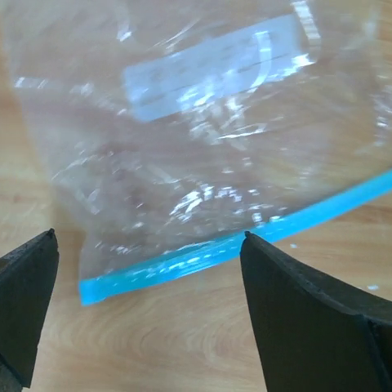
**Quick sanity check: is the bag at pixel (192, 122) closer than 60 millimetres to the end effector tips? Write 1 for yes and 0 for no.**
0

